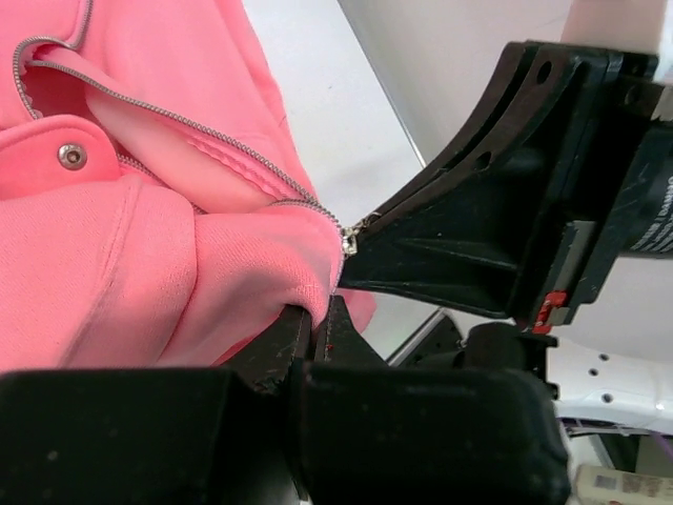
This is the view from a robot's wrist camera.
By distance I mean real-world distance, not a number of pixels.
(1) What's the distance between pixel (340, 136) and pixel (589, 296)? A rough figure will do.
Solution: 0.40 metres
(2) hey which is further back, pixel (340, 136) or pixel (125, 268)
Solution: pixel (340, 136)
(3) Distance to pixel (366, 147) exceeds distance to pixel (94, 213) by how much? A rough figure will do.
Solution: 0.39 metres
